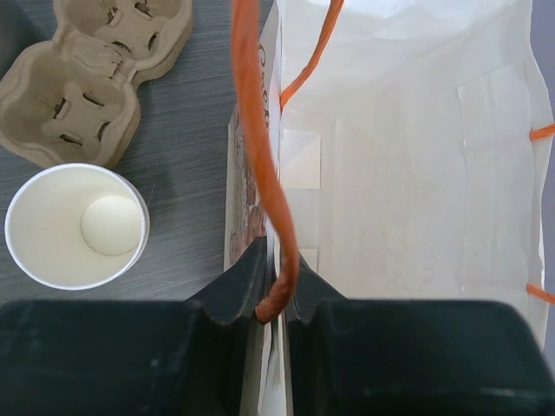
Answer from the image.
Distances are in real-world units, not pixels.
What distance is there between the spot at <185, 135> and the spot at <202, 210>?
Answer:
0.085 m
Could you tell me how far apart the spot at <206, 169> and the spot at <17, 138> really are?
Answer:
0.172 m
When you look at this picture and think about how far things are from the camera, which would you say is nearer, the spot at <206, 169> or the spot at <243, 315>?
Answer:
the spot at <243, 315>
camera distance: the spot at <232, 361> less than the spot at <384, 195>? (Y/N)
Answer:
Y
